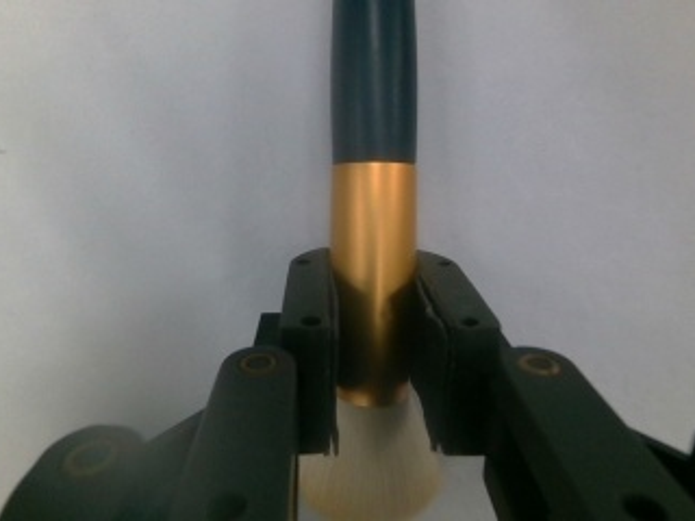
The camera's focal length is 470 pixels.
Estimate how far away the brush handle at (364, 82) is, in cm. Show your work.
Actual size ≈ 1.3 cm
Opposite edges: (333, 82), (415, 82)
Size in the image = 415 - 333 = 82 px
Depth = focal length * actual size / size in the image = 470 * 1.3 / 82 = 7.5 cm
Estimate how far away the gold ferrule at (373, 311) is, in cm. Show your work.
Actual size ≈ 4.1 cm
Opposite edges: (373, 163), (373, 404)
Size in the image = 404 - 163 = 241 px
Depth = focal length * actual size / size in the image = 470 * 4.1 / 241 = 8.0 cm
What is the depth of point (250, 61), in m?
0.106
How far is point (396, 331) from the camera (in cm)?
7.9
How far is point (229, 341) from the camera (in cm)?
11.5
